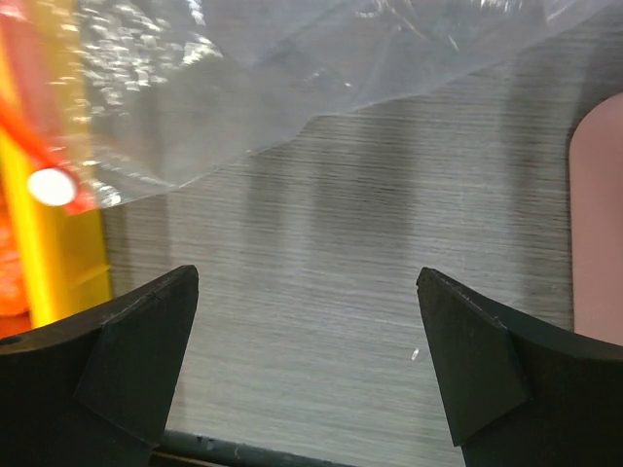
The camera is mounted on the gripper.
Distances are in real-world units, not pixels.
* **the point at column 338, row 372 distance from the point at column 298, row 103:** 0.17 meters
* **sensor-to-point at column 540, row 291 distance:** 0.21 meters
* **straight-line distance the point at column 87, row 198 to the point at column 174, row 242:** 0.08 meters
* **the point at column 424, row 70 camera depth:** 0.19 meters
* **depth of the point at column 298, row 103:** 0.21 meters
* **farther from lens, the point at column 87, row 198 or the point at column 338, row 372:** the point at column 338, row 372
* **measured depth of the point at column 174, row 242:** 0.24 meters
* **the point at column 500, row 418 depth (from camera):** 0.08 meters
